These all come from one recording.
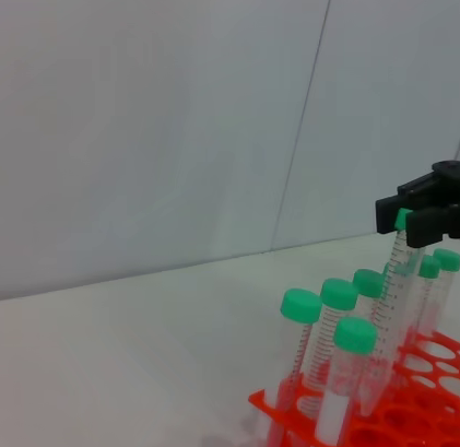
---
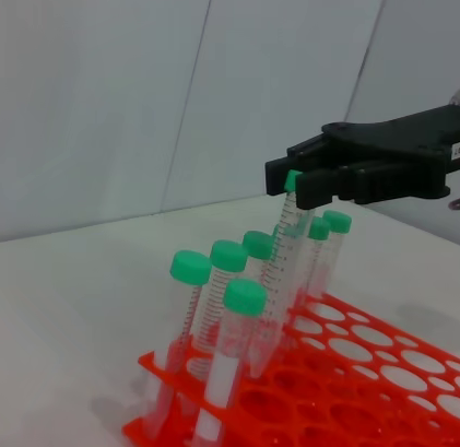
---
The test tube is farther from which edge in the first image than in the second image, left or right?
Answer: Left
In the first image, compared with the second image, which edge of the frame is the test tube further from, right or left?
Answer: Left
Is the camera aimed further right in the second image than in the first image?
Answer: Yes
